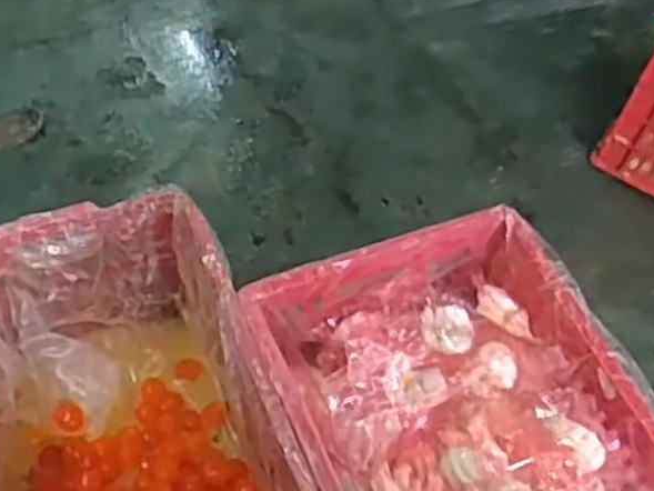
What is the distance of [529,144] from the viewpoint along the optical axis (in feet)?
3.911

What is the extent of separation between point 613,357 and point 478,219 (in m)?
0.178

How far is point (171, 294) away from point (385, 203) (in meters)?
0.331

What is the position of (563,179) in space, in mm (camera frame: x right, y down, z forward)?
(309, -87, 1159)

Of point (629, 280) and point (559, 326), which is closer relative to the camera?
point (559, 326)

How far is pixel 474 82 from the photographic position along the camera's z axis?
1262mm

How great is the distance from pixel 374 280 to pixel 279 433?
0.655ft

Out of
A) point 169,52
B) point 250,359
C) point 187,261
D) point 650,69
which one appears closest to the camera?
point 250,359

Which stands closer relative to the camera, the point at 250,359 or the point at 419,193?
the point at 250,359

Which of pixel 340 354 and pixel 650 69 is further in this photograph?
pixel 650 69

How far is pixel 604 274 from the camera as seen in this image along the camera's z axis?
1.089 meters

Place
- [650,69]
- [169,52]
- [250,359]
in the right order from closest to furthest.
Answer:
[250,359] < [650,69] < [169,52]

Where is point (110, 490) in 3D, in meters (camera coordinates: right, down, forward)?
(-0.231, 0.260, 0.880)

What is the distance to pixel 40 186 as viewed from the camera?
1.123m

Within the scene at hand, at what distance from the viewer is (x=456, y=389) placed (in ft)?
2.714

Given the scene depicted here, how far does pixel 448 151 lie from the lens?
3.830ft

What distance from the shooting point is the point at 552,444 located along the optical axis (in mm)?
745

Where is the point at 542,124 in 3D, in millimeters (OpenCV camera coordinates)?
(294, -166, 1212)

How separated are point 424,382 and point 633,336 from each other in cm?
35.2

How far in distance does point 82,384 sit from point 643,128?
0.745 metres

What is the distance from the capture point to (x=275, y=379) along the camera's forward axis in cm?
74.1

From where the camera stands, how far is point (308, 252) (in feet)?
3.609
